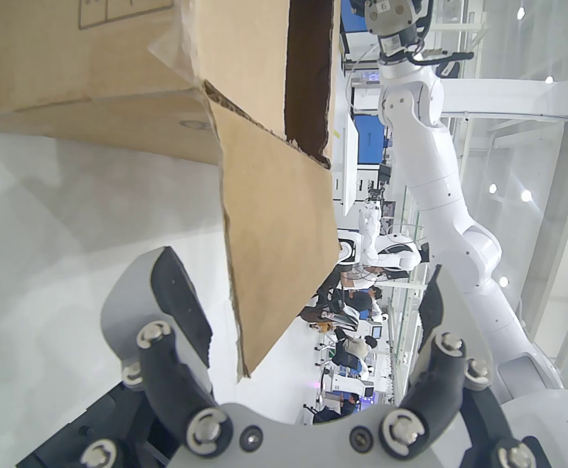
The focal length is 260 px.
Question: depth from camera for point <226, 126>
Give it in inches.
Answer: Looks like 4.6 inches.

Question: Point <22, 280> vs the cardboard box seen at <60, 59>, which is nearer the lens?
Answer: The closer one is the cardboard box seen at <60, 59>.

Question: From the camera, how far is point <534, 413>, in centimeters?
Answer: Close to 29.8 centimeters.

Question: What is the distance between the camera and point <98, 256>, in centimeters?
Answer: 23.1 centimeters or so.

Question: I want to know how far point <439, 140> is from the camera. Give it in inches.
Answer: Point <439, 140> sits about 16.8 inches away.

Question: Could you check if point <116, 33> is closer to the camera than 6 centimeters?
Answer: no

